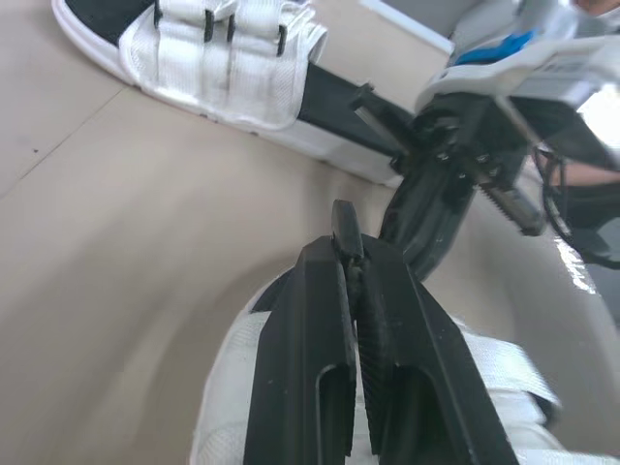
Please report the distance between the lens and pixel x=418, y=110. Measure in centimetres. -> 21.0
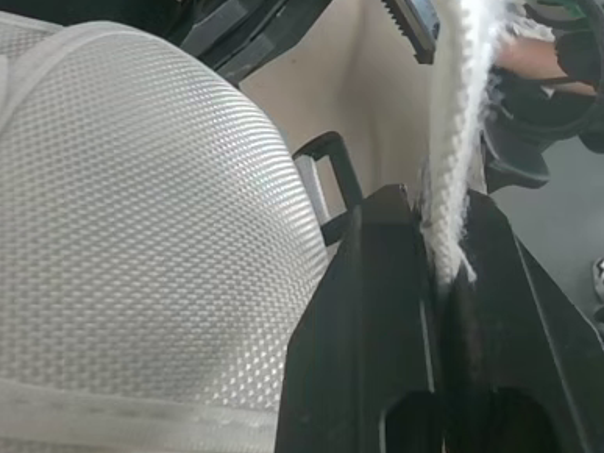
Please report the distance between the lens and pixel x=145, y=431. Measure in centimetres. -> 9.7
